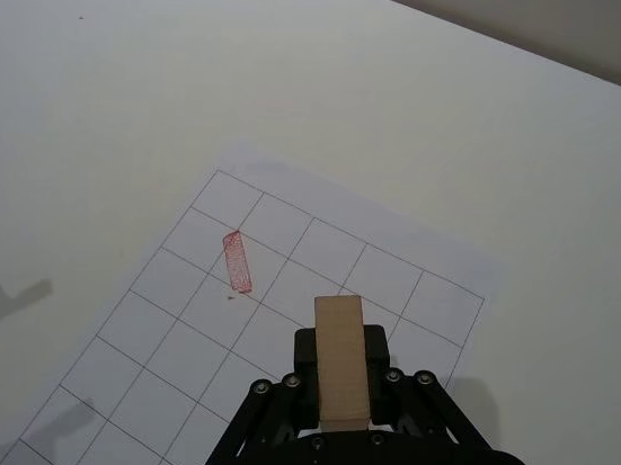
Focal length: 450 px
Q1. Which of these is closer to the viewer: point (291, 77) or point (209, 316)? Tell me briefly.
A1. Point (209, 316), by the look of it.

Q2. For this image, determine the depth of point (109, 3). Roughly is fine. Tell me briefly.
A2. 15 inches from the camera.

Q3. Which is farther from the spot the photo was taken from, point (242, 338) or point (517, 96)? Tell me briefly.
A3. That's point (517, 96).

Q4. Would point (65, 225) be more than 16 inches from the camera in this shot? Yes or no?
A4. No

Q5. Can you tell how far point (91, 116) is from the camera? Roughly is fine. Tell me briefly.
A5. 13 inches from the camera.

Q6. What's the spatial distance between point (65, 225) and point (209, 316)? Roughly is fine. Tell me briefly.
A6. I'd say 5 inches.

